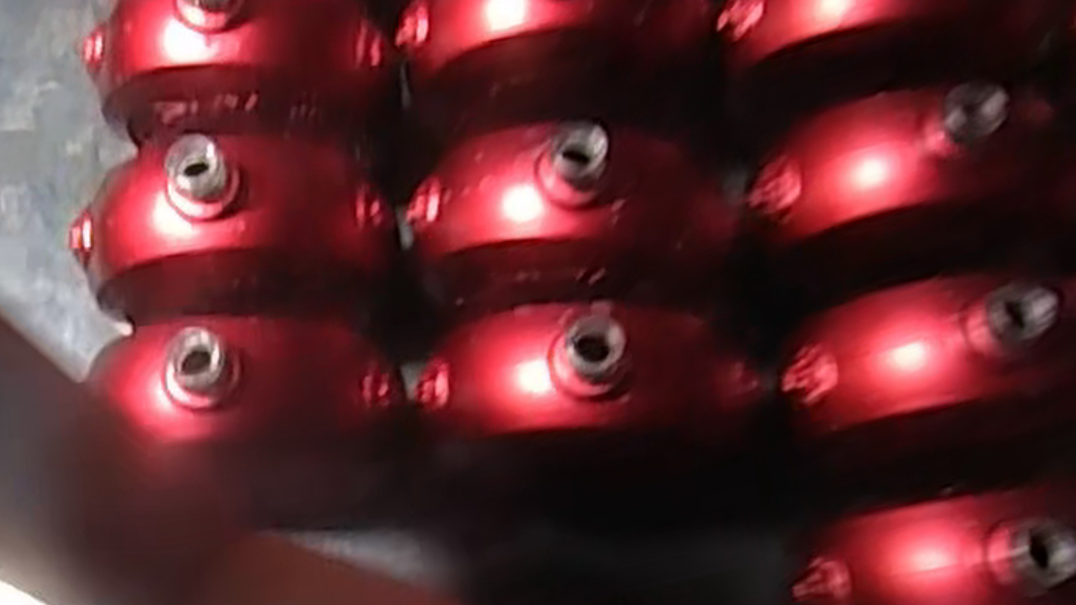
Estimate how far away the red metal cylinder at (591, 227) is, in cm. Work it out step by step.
Edge pixels: (407, 227), (738, 202)
True size ~ 13.8 cm
Apparent size = sqrt((738 - 407)**2 + (227 - 202)**2) = 332 px
Focal length ~ 1210 px
Distance = focal length * true size / apparent size = 1210 * 13.8 / 332 = 50.3 cm
